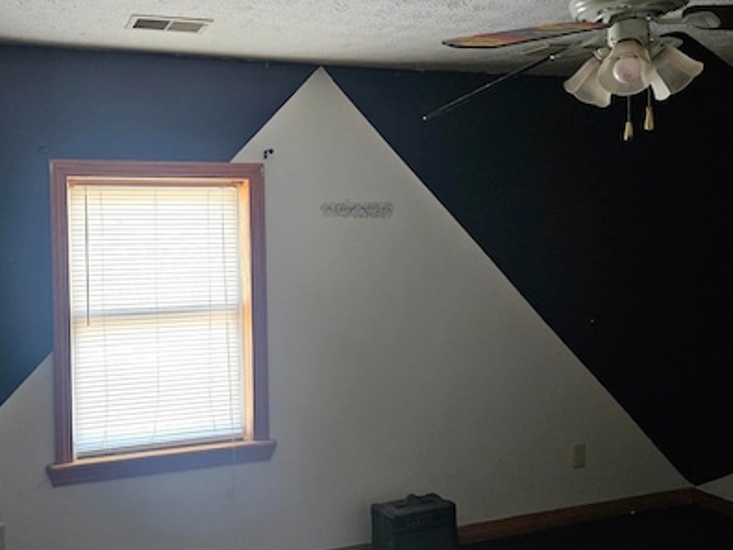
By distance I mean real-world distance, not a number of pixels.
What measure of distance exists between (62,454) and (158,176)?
1.21m

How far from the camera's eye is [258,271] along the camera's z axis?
356cm

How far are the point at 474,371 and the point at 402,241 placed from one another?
0.78 m

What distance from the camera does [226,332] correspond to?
357 cm

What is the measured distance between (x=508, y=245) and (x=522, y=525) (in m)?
1.44

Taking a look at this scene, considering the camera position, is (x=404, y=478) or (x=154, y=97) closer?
(x=154, y=97)

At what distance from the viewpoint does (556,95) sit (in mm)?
4314

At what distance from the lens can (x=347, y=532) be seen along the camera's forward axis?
3.83m

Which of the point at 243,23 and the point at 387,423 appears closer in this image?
the point at 243,23

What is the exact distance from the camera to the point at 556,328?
437 cm

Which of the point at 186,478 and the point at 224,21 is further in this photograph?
the point at 186,478

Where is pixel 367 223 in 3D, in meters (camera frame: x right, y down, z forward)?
(0.00, -0.25, 3.84)

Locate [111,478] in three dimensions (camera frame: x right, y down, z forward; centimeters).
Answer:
(-106, 85, 328)

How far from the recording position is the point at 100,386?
330 cm

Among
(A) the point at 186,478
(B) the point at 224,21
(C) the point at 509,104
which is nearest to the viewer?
(B) the point at 224,21

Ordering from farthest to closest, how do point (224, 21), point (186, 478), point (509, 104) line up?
point (509, 104), point (186, 478), point (224, 21)

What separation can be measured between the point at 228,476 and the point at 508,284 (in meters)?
1.72

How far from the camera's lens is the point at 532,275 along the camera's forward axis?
4.29m

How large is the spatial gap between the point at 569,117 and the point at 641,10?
2568 mm

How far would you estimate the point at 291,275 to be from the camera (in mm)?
3662

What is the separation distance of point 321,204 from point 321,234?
14 centimetres

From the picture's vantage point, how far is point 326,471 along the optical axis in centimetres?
378

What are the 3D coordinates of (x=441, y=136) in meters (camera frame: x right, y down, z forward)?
(0.37, -0.69, 4.02)
